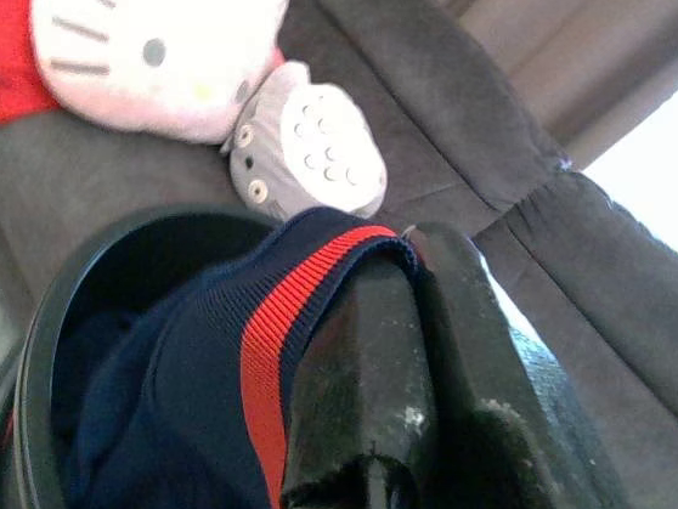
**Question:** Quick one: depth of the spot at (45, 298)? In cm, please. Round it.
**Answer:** 21

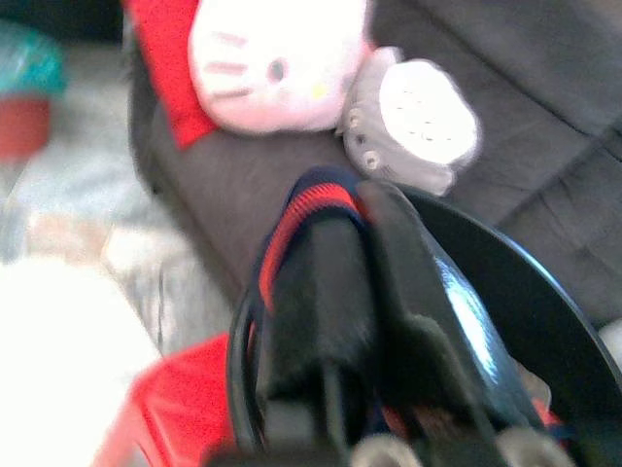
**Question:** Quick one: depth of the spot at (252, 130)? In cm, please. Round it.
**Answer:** 77

